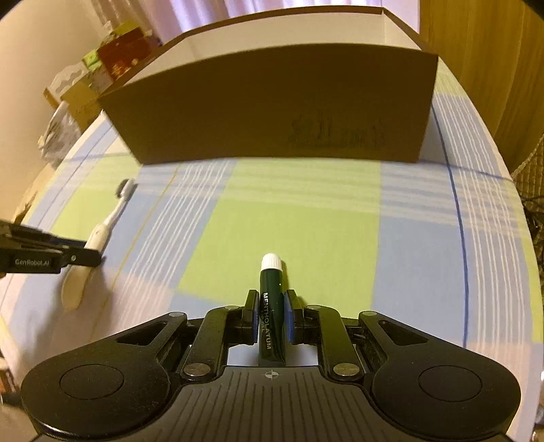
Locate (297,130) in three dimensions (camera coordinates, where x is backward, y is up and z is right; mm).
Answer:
(-219, 97, 25)

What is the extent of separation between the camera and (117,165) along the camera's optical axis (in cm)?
33.1

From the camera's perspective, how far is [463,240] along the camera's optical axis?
0.540ft

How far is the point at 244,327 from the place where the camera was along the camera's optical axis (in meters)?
0.09

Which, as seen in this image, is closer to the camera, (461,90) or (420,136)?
(420,136)

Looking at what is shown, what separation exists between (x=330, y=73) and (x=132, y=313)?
25.4cm

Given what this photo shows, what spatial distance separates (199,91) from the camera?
19.8cm

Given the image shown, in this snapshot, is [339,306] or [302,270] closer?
[339,306]

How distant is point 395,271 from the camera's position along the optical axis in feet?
0.55

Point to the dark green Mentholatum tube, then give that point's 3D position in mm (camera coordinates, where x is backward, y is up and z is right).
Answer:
(271, 299), at (-134, -35, 0)

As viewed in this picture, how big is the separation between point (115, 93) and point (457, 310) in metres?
0.37

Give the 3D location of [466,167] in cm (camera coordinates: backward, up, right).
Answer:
(-20.1, 7.1, 20.5)

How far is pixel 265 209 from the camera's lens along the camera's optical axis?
22.2cm

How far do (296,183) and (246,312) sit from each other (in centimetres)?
15.7

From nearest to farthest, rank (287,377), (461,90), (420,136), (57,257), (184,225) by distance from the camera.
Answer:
(287,377), (57,257), (420,136), (184,225), (461,90)

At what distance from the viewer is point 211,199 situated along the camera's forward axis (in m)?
0.24

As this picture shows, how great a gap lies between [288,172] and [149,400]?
22.5cm

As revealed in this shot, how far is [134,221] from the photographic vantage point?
0.829 feet
